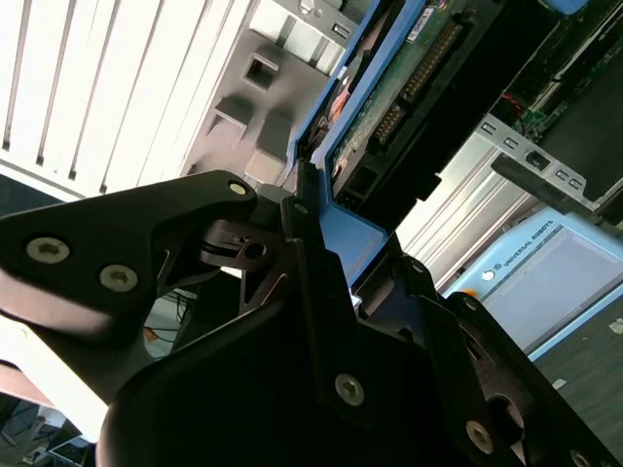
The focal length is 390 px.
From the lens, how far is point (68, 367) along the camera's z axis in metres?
0.064

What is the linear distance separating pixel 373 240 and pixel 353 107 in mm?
57

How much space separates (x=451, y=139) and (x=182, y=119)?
39.2 cm

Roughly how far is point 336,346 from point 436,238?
0.486 metres

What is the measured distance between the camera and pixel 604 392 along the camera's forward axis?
2.023 metres

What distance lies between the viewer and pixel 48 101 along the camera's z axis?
43.9 cm

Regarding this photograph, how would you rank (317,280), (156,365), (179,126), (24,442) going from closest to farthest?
(156,365)
(317,280)
(179,126)
(24,442)

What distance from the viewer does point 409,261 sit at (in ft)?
0.434

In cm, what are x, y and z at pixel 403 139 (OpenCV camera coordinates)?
(3.0, -3.0, 12.6)

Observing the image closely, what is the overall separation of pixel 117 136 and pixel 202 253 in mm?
425

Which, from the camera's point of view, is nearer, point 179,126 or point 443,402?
point 443,402

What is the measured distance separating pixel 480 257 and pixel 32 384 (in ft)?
1.659

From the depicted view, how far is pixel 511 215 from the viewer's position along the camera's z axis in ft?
1.658

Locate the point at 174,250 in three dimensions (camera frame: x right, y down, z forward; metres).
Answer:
(-0.034, 0.005, 0.096)

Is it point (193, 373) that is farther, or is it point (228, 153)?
point (228, 153)

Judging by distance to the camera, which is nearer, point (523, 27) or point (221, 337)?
point (221, 337)

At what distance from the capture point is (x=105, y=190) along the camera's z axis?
50.3cm

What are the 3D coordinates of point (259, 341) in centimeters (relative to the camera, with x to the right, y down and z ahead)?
(-1.0, 2.2, 7.6)

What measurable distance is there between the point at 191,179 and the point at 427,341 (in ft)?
0.243

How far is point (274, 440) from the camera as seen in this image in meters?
0.061

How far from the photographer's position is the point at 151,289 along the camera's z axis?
72mm

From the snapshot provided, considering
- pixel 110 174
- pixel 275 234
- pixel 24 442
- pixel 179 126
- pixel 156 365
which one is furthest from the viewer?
pixel 24 442

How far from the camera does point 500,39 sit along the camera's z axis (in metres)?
0.109
